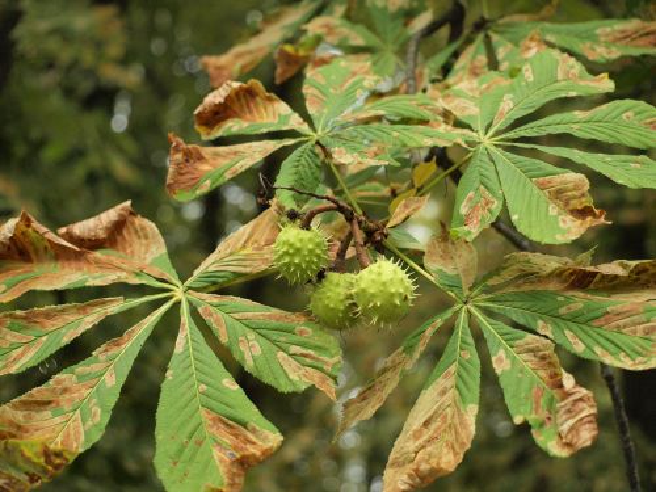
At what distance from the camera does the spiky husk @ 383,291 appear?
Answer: 89.0 cm
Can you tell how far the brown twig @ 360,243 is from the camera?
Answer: 91.2 cm
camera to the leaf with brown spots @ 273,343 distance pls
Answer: 90.7 cm
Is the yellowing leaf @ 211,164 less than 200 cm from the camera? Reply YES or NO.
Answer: YES
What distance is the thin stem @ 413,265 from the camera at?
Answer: 92.9 cm
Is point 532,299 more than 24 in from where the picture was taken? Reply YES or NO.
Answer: YES
